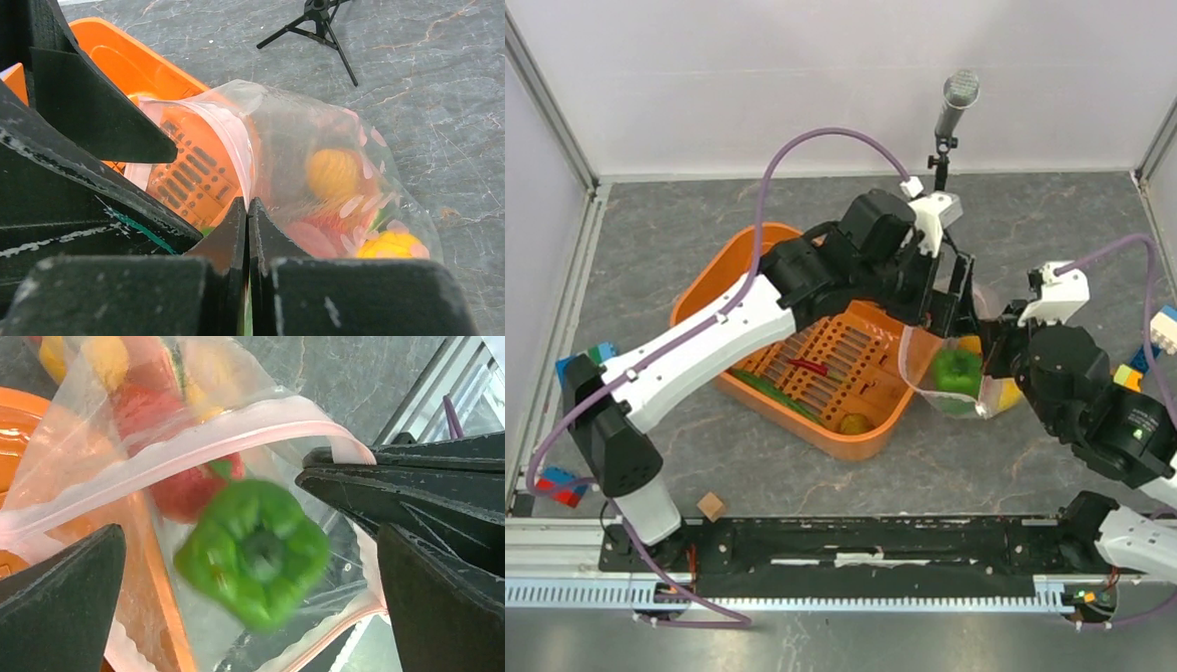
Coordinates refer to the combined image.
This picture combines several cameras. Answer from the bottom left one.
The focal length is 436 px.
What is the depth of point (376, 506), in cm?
15.3
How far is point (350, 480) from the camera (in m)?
0.150
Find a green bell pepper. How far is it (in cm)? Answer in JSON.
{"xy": [253, 552], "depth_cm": 20.8}
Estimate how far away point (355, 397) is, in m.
0.510
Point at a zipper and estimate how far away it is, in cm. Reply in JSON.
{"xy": [224, 441], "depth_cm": 12.8}
